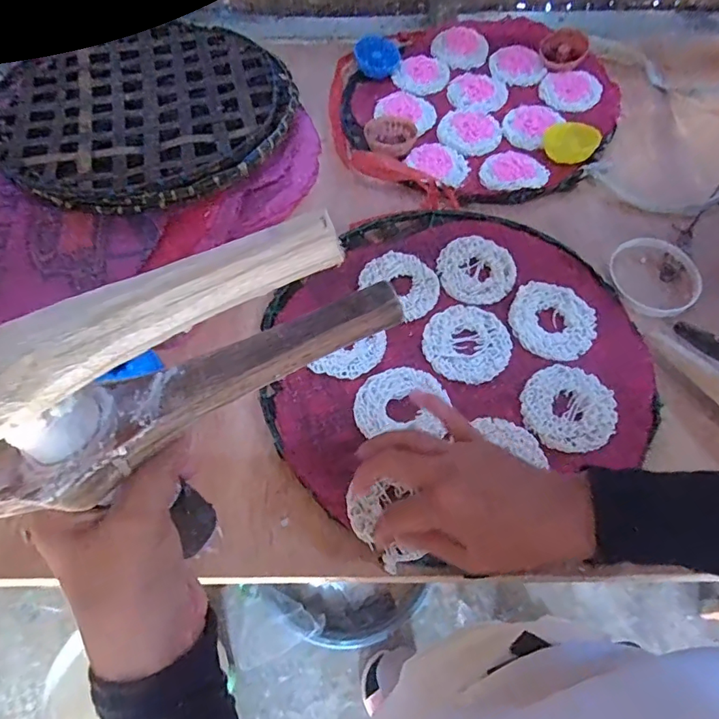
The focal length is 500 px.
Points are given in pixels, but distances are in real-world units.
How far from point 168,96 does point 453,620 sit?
1153 millimetres

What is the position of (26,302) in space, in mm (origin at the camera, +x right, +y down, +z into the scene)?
(-318, -54, 472)

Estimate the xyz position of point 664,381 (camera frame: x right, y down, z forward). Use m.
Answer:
(0.275, 0.020, 0.446)

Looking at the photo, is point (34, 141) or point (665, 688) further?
point (34, 141)

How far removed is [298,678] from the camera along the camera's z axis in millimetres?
1084

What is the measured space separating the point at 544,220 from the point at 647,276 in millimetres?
121

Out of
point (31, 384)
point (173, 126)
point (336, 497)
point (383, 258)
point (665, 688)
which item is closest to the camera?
point (31, 384)

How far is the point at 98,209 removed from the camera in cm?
51.5

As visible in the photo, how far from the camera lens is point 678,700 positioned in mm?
225

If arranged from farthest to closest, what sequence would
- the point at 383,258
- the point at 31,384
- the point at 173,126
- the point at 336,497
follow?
1. the point at 173,126
2. the point at 383,258
3. the point at 336,497
4. the point at 31,384

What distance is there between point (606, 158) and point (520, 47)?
0.228 metres

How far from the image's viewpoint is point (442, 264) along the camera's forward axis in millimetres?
505

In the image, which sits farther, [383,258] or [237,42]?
[237,42]

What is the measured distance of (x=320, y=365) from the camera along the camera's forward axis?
0.445 meters

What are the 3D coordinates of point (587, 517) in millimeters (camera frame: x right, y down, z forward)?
(125, 87, 272)

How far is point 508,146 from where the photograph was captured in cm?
60.1

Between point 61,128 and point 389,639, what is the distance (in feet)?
3.644

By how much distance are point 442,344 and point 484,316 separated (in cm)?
5.3

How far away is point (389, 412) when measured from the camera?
42.3 centimetres

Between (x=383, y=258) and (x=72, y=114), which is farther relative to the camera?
(x=72, y=114)

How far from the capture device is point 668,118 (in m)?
0.649

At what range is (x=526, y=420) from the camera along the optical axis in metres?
0.419

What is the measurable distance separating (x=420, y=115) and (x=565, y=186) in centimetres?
20.1
